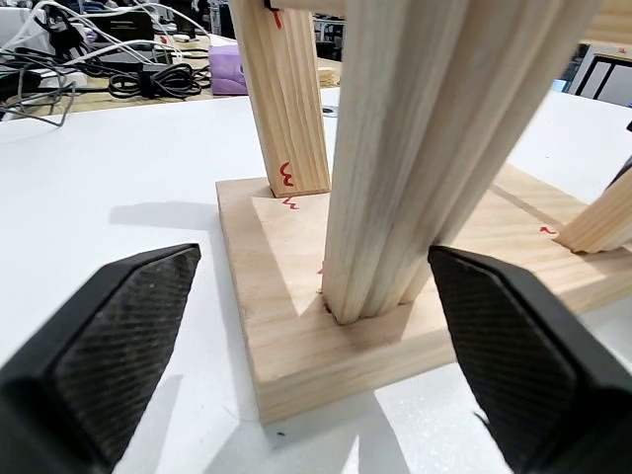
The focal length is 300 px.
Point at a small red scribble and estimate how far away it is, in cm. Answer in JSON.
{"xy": [286, 175], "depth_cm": 18.9}
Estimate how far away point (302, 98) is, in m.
0.164
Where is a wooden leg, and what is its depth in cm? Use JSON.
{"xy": [277, 48], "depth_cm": 15.3}
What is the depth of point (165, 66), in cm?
48.6
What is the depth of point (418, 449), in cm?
10.1
